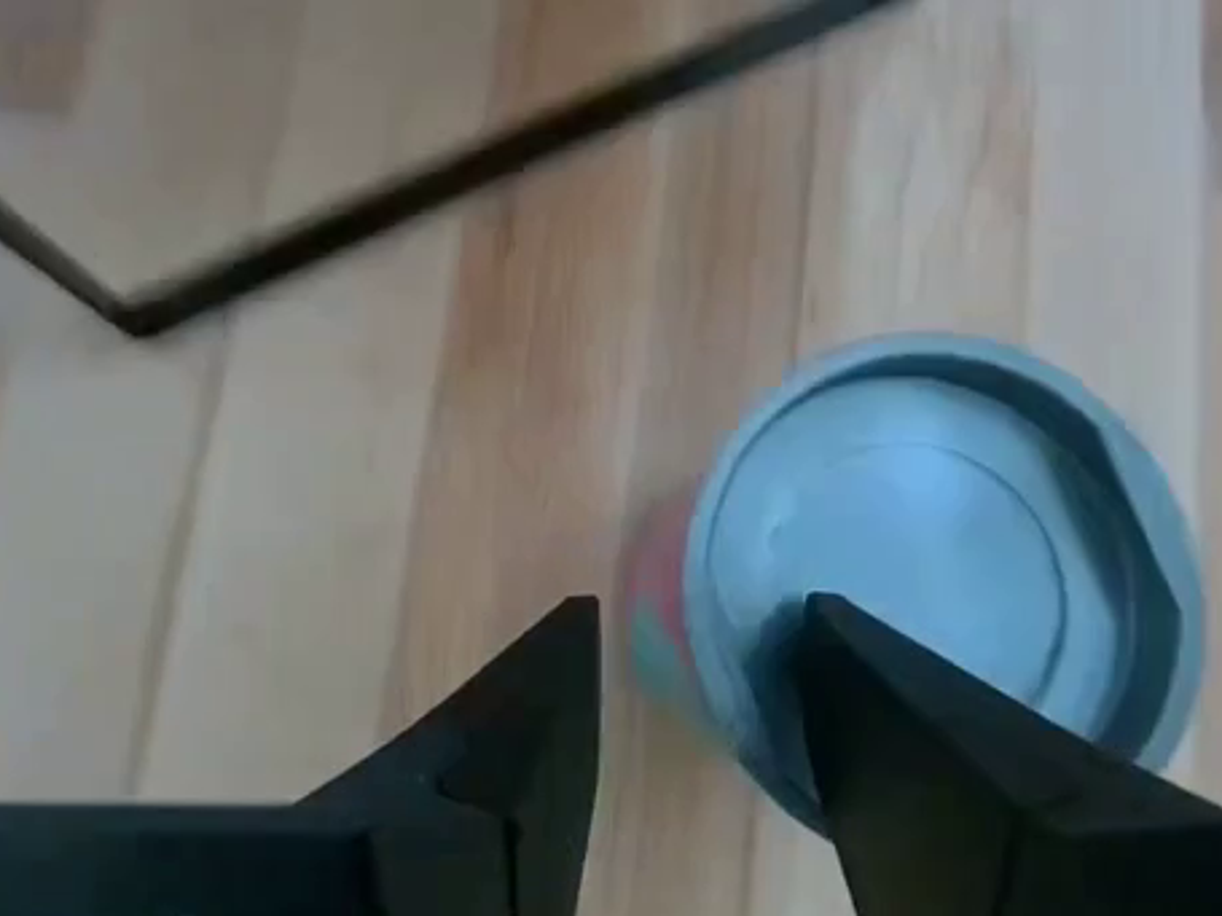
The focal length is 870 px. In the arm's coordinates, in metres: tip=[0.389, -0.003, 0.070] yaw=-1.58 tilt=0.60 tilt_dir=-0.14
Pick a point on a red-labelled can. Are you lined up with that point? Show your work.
Red-labelled can: at (933, 578)
Going straight down, the gripper lands at: (714, 633)
Gap right in the picture ≈ 0.028 m
Gap up in the picture ≈ 0.006 m
Picture right, in the arm's axes = (cos(yaw), sin(yaw)) = (cos(-1.58), sin(-1.58)) = (-0.009, -1.000)
Picture up, in the arm's axes = (-sin(yaw), cos(yaw)) = (1.000, -0.009)
Move = gap right · picture right + gap up · picture up = 0.028 · (-0.009, -1.000) + 0.006 · (1.000, -0.009) = (0.006, -0.028) m
New position = tip + move = (0.389, -0.003) + (0.006, -0.028) = (0.395, -0.031) m
Length of the move = √(0.006² + (-0.028)²) = 0.029 m
Lined up (within 0.02 m)? 0.029 ≥ 0.02, so no
